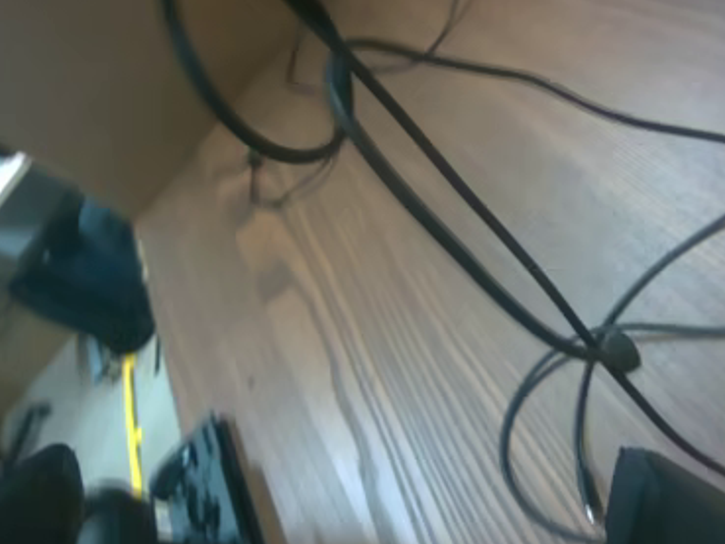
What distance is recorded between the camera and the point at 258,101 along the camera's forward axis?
2.522ft

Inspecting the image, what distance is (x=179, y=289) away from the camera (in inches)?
28.06

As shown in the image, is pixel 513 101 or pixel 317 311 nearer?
pixel 513 101

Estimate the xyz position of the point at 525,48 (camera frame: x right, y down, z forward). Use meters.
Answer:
(0.133, -0.183, 0.513)

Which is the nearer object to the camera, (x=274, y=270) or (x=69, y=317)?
(x=274, y=270)

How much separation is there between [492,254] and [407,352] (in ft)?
0.307

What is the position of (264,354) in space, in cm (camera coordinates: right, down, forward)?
(-8.8, 7.3, 57.4)

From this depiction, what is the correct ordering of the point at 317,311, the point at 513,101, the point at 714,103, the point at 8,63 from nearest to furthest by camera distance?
the point at 714,103, the point at 513,101, the point at 317,311, the point at 8,63

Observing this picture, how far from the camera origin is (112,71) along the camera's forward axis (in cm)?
73.1

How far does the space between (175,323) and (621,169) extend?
481 mm

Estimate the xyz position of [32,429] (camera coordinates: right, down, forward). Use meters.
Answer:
(-1.339, 0.637, 2.584)

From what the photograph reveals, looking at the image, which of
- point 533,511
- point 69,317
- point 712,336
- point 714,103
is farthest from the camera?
point 69,317

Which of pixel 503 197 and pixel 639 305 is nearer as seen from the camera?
pixel 639 305

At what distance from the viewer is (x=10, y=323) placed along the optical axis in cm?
253.2

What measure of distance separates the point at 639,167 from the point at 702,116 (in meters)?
0.047

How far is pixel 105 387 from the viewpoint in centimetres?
233.4

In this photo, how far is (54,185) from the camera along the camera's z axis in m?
2.145

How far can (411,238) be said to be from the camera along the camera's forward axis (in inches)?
20.13

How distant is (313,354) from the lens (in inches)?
20.99

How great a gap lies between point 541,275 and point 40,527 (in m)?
0.373

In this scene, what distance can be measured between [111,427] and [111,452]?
0.099m

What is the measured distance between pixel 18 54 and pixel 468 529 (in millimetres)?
661

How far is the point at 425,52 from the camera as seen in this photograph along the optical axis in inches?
23.45
